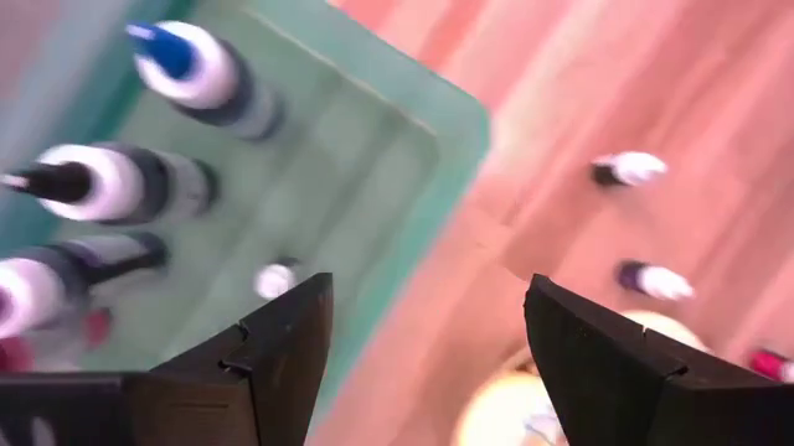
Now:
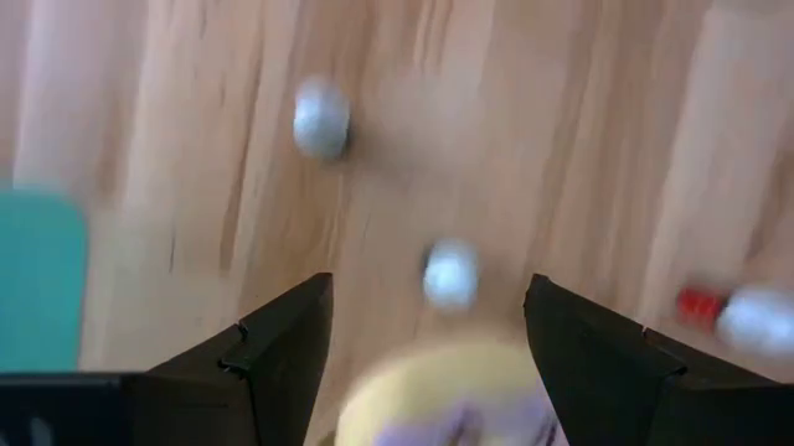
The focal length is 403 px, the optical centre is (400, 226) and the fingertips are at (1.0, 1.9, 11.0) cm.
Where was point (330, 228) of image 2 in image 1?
[582, 225]
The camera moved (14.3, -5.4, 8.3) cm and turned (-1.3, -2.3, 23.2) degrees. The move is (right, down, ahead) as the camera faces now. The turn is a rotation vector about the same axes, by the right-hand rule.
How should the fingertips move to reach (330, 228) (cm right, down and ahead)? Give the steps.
Match in image 1: (582, 225)
Lens distortion: small
With the camera's turn undone = (582, 225) rotated by (1.3, 2.3, -23.2) degrees = (584, 140)
Disparity in x = 584 - 330 = 254 px
Pixels from centre = 584 - 400 = 184 px
Depth = (focal length × move right - pixels from centre × move ahead) / disparity = (403 × 14.3 - 184 × 8.3) / 254 = (5762.9 - 1527.2) / 254 = 4235.7 / 254 = 16.7 cm
Right of the camera = (x - centre x) × depth / focal length = (330 - 400) × 16.7 / 403 = -2.9 cm
Down from the camera = (y - centre y) × depth / focal length = (228 - 226) × 16.7 / 403 = 0.1 cm
Offset = (right, down, depth) - fingertips = (-2.9, 0.1, 16.7) - (1.0, 1.9, 11.0) = (-3.9, -1.8, 5.7) cm
Is that point where the fingertips would close? no
